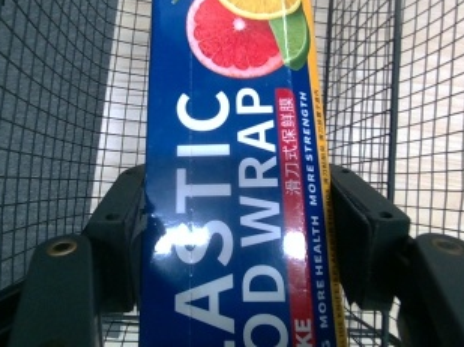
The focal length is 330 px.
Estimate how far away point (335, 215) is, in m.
0.08
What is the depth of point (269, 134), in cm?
8.6
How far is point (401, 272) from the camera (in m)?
0.07
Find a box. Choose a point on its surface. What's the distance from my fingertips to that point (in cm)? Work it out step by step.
Where the fingertips would meet: pixel (230, 188), depth ≈ 11.4 cm
Box: pixel (241, 287), depth ≈ 7.7 cm
Ahead = object depth - fingertip depth = 7.7 - 11.4 = -3.7 cm
Right of the fingertips ≈ -0.1 cm
Down from the fingertips ≈ 2.1 cm
Total distance = sqrt(ahead^2 + right^2 + down^2) = sqrt((-3.7)^2 + (-0.1)^2 + 2.1^2) = 4.3 cm
